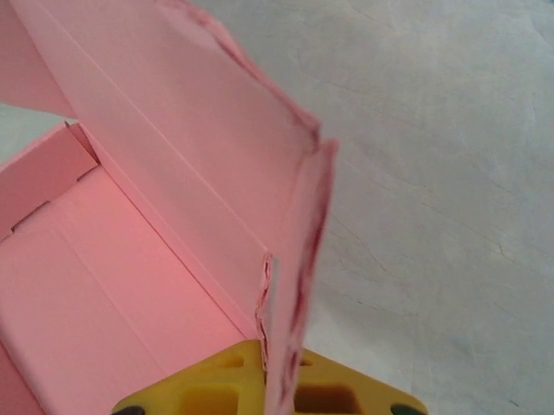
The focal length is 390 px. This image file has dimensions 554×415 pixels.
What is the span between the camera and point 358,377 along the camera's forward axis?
72mm

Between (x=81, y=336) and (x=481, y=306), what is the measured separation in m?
0.213

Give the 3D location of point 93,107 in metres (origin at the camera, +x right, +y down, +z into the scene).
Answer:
(-0.070, -0.038, 0.148)

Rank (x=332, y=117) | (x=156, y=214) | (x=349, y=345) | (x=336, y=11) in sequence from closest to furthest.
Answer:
(x=156, y=214) < (x=349, y=345) < (x=332, y=117) < (x=336, y=11)

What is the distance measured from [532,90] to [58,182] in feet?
0.999

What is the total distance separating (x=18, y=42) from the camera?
14.8cm

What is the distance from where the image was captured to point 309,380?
0.071 metres

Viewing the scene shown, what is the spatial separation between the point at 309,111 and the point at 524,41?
163 millimetres

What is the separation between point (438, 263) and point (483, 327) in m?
0.039

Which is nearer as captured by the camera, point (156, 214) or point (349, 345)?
point (156, 214)

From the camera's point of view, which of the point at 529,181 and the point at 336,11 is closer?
the point at 529,181

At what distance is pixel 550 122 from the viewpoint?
25.9cm

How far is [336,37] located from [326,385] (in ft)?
0.858

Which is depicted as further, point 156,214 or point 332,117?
point 332,117

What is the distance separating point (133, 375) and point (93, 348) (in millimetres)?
26

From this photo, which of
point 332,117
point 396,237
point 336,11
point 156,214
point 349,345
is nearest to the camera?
point 156,214

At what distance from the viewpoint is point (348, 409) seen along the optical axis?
0.070 m

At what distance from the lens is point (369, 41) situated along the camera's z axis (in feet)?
0.919

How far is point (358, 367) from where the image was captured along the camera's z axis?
0.201 m

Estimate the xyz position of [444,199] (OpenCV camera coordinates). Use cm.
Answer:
(9.9, -0.5, 23.7)

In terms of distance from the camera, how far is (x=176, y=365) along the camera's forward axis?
195 mm

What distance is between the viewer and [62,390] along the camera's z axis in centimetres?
18.9

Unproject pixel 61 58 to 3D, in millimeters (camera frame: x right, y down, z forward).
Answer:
(-75, -52, 134)
